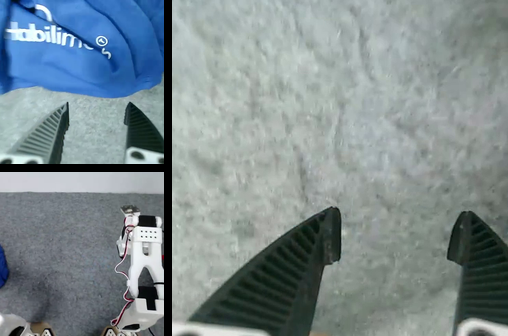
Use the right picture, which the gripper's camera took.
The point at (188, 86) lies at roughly 0.203 metres from the camera.
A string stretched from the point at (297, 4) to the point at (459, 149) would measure 0.118 metres.
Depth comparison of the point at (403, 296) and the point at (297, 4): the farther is the point at (403, 296).
